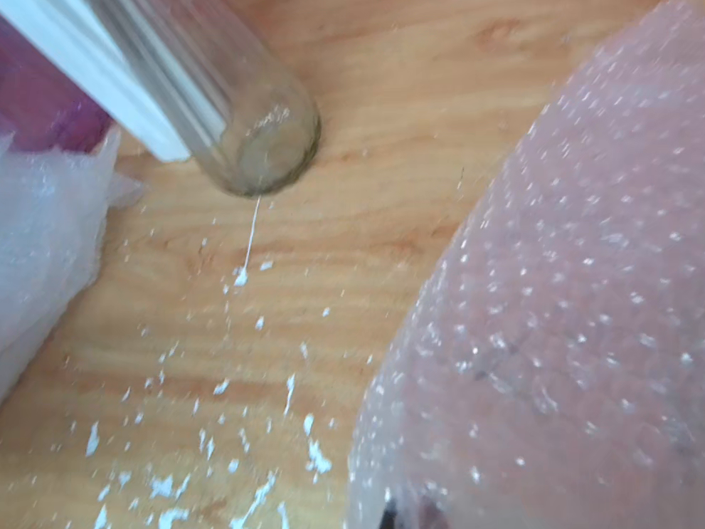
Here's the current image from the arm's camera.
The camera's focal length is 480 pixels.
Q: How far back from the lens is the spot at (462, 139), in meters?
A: Around 0.342 meters
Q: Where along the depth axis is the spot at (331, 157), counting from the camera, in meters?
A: Around 0.393 meters
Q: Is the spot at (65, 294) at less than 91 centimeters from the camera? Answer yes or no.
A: Yes
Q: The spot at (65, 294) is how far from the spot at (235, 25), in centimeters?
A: Around 25.1 centimeters
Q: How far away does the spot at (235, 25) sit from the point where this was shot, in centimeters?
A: Around 33.9 centimeters
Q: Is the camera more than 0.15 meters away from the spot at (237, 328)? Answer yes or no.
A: Yes
